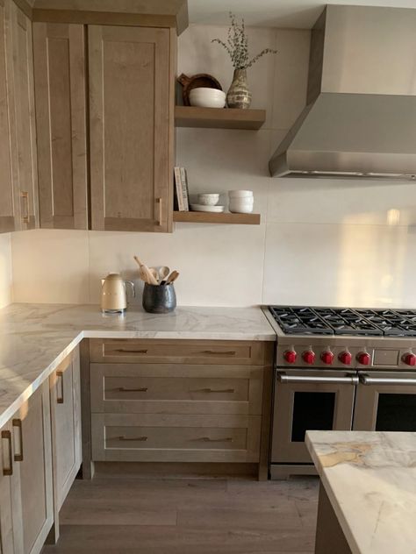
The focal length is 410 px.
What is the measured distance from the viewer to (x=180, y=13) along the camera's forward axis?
6.84 feet

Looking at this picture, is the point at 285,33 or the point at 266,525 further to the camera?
the point at 285,33

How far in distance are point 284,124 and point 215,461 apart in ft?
6.51

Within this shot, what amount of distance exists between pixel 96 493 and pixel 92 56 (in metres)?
2.24

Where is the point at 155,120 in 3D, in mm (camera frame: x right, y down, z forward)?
(-270, -810, 2139)

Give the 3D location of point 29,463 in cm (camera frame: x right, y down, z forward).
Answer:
(-65, 68, 151)

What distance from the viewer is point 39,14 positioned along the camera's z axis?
80.5 inches

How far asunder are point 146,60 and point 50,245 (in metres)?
1.22

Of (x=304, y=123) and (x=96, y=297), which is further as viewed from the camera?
(x=96, y=297)

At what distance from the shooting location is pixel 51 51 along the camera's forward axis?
208 centimetres

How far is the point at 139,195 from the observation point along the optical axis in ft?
7.23

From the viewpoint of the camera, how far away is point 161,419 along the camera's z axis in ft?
7.25

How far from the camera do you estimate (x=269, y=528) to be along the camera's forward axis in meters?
1.97

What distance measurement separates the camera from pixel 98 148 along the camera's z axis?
2.15 meters

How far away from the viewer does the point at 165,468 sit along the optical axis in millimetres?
2322

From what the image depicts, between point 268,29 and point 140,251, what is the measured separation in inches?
59.4

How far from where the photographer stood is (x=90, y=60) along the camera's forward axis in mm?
2076

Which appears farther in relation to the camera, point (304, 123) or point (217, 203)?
point (217, 203)

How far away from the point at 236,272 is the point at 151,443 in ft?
3.69

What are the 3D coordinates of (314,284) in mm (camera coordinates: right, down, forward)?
(685, 48, 2656)

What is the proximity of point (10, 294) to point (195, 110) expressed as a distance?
1.58 meters
